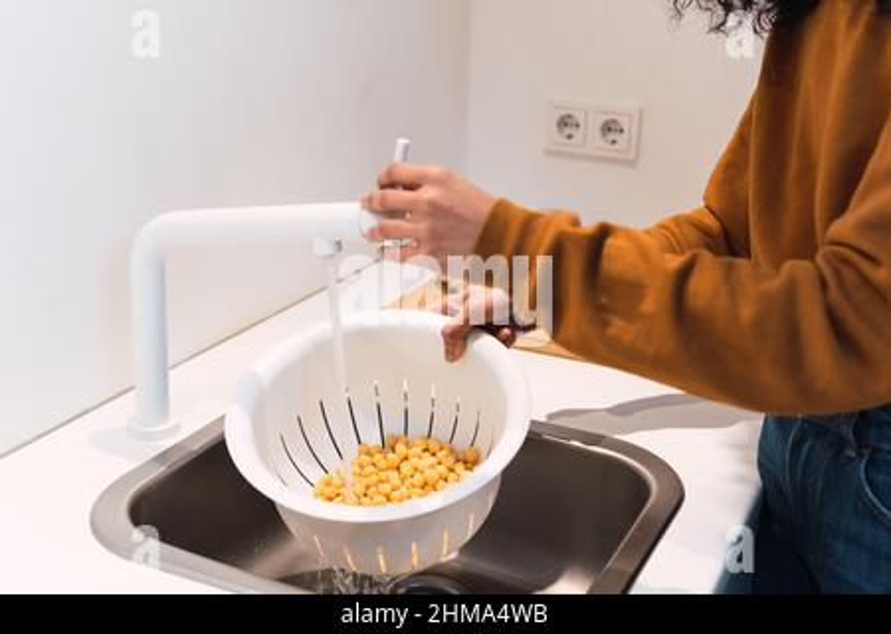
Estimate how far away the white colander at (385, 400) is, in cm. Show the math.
Opposite edges: (225, 438), (526, 438)
Actual size ≈ 27.6 cm
Size in pixels = 526 − 225 = 301 px
Focal length ≈ 1010 px
Depth = focal length × actual size ÷ size in pixels = 1010 × 27.6 ÷ 301 = 92.6 cm
